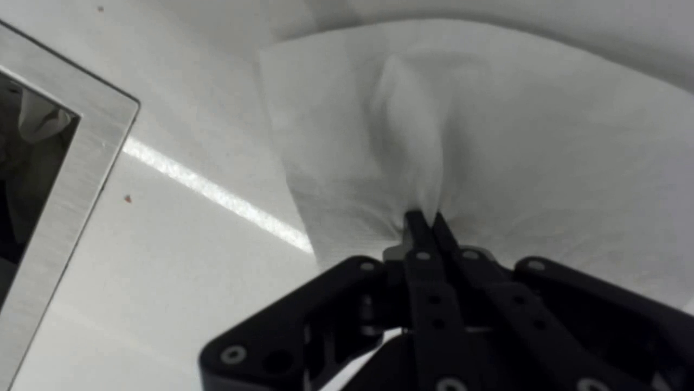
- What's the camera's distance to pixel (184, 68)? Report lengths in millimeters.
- Somewhere near 153 mm.
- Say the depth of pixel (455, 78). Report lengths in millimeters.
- Depth: 152 mm.
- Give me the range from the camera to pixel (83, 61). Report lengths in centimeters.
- About 15.2 cm.
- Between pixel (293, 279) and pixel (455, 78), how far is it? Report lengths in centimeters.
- Somewhere around 11.2 cm.
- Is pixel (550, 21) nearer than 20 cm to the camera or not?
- yes
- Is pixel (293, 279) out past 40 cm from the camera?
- no
